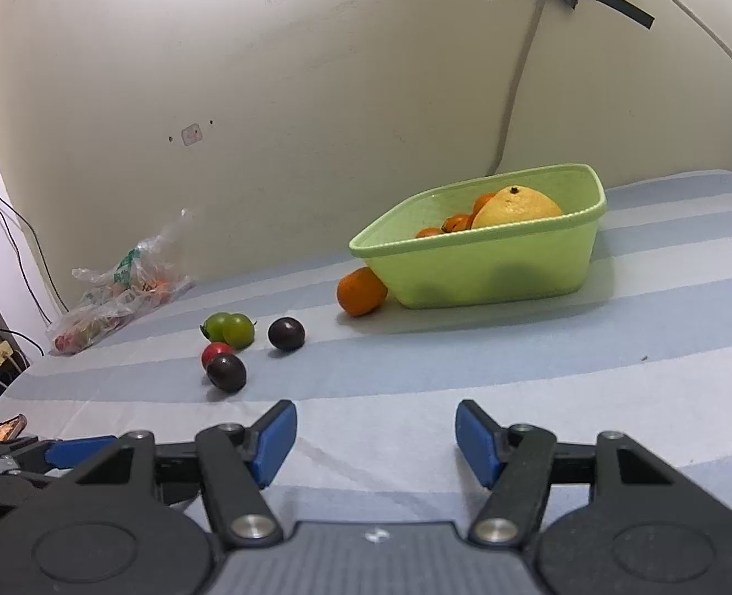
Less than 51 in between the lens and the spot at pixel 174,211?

Yes

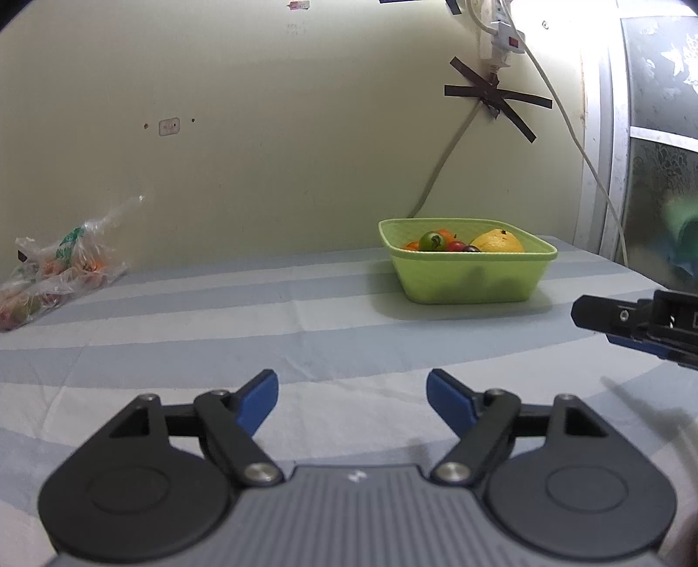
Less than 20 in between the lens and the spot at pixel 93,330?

Yes

